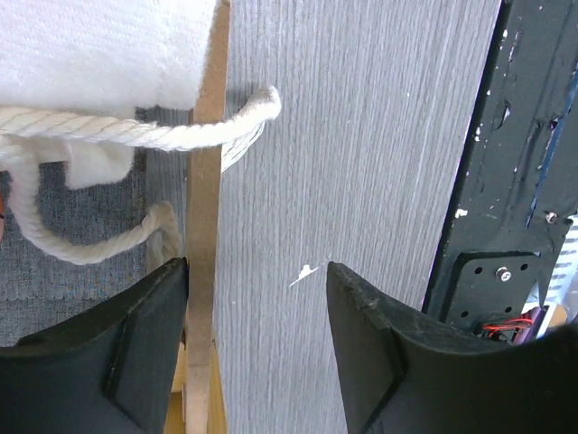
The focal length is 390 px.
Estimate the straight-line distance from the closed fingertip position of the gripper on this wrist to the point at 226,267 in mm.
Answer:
109

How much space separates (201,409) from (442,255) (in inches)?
8.29

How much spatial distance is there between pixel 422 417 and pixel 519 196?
0.883 ft

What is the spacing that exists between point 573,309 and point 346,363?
33.5cm

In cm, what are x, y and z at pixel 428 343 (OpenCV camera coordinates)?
(2.4, 2.2, 6.9)

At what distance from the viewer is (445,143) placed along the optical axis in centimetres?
25.7

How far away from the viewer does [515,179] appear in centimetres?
28.1

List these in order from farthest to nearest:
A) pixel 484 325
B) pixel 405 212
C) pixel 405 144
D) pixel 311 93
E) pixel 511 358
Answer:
pixel 484 325, pixel 405 212, pixel 405 144, pixel 311 93, pixel 511 358

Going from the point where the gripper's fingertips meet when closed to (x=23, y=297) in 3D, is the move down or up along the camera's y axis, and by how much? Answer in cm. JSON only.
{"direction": "down", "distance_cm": 3.1}

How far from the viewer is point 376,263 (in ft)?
0.930

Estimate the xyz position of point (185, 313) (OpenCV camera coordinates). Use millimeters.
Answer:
(-38, 35, 140)

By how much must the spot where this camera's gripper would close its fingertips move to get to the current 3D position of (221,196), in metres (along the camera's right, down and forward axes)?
(-0.028, -0.031, 0.083)

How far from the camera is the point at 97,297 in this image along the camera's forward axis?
0.237 metres

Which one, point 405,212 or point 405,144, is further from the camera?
point 405,212

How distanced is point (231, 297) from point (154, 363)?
16.6 centimetres

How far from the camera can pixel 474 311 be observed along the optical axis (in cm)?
31.9

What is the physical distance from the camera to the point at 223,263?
25.2 centimetres

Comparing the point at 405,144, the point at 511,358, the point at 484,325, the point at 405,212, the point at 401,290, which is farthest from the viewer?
the point at 484,325

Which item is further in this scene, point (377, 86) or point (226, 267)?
point (226, 267)

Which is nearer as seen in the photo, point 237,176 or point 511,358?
point 511,358

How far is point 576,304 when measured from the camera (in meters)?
0.353

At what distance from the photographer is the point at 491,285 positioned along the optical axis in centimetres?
31.2

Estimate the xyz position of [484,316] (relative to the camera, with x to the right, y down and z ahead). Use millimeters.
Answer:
(157, 80, 324)

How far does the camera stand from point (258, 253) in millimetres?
255

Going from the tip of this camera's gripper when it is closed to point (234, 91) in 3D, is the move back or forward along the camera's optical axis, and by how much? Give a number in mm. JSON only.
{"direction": "forward", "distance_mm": 61}

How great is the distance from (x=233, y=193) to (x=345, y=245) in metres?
0.087

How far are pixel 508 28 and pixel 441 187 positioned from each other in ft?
0.328
